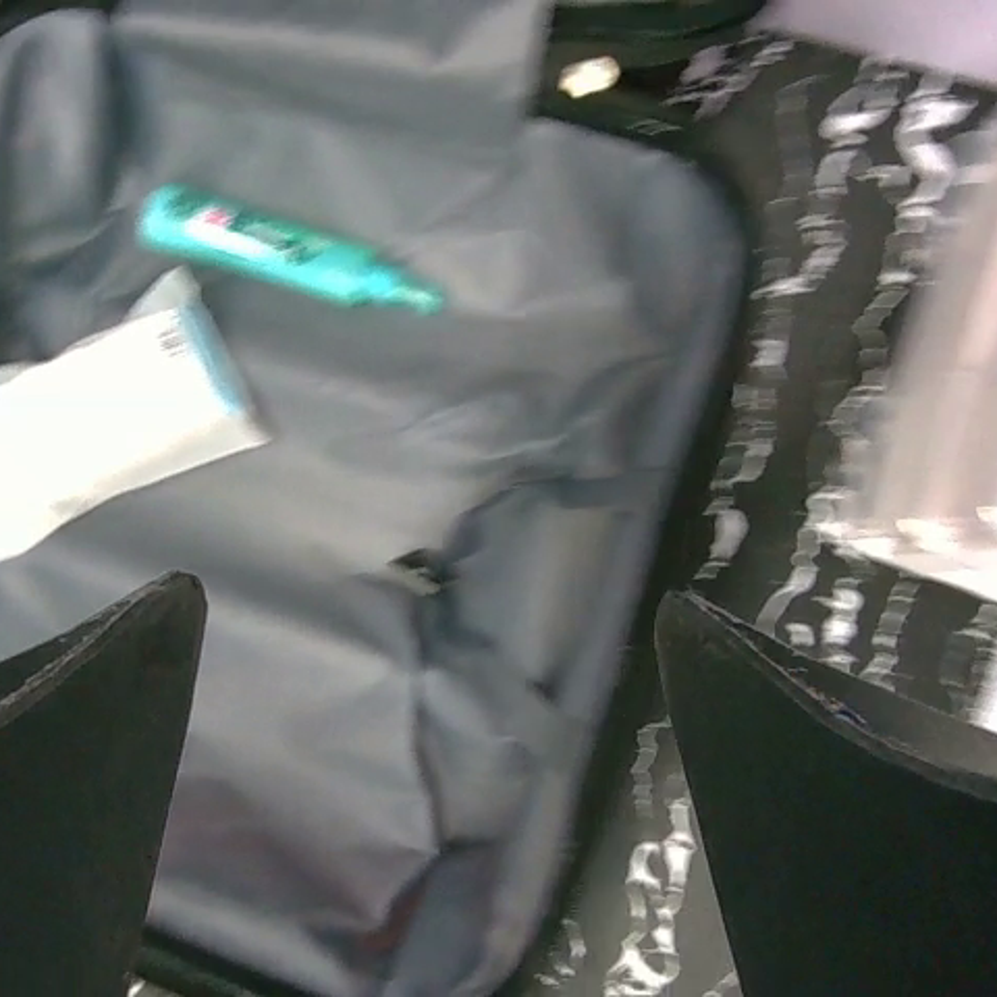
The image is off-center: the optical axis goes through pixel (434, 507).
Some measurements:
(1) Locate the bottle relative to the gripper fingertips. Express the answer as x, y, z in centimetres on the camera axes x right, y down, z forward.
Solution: [-13.7, -17.9, 30.6]
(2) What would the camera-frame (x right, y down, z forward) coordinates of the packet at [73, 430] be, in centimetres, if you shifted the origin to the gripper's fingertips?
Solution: [-18.9, -6.0, 27.9]
